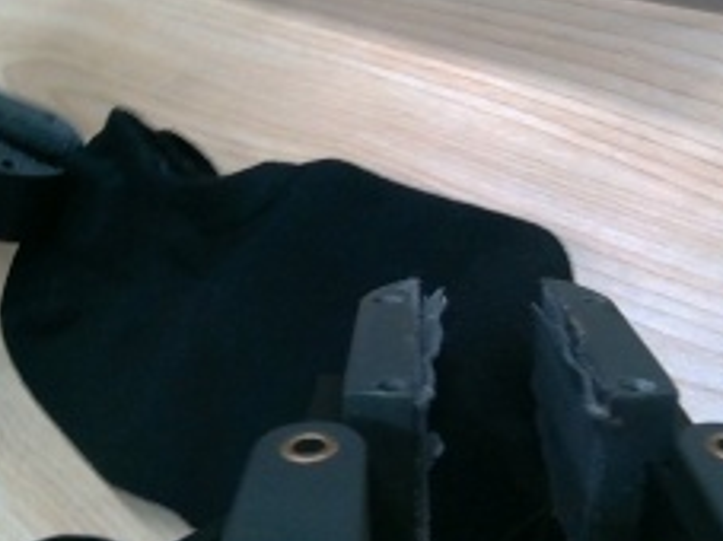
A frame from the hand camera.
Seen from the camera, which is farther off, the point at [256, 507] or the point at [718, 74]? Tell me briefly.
The point at [718, 74] is further away.

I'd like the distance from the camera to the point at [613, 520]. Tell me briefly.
Estimated at 7.5 centimeters.

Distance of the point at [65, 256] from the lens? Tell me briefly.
Somewhere near 20.1 centimeters.

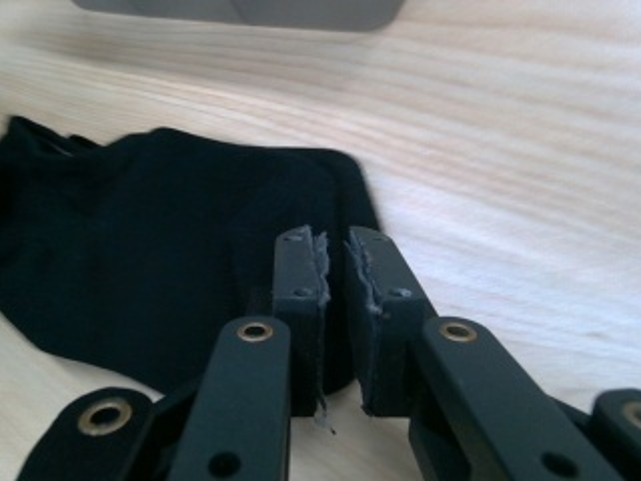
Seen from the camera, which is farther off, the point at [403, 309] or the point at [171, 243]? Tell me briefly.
The point at [171, 243] is further away.

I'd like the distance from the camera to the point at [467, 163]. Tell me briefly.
Estimated at 14.1 centimeters.

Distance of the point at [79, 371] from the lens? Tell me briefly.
Somewhere near 15.5 centimeters.

